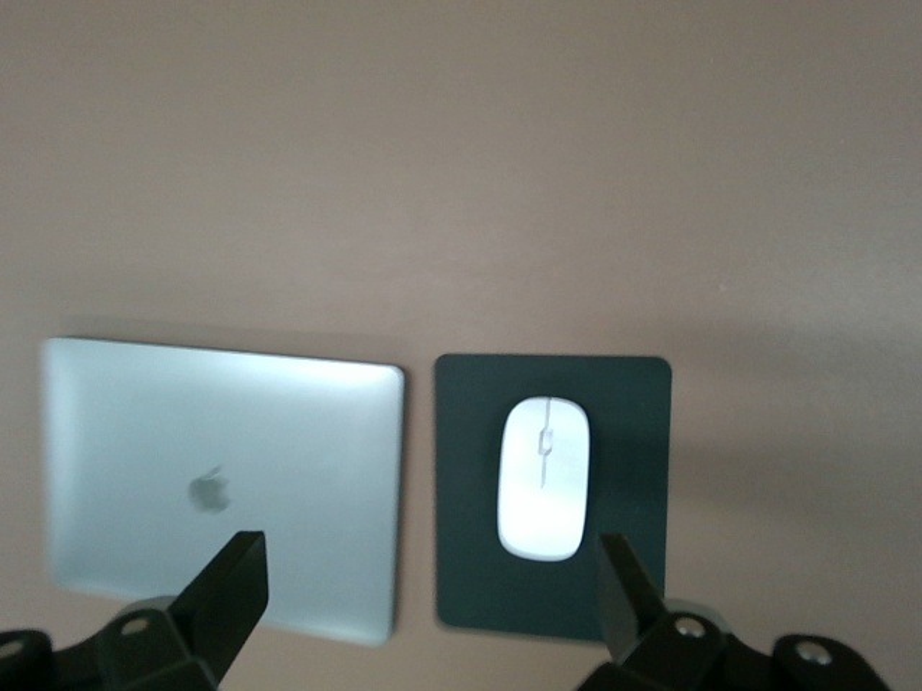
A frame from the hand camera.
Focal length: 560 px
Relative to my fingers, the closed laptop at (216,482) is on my left.
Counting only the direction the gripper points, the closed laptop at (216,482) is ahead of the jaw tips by 26.3 cm.
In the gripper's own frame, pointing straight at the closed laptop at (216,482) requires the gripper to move down.
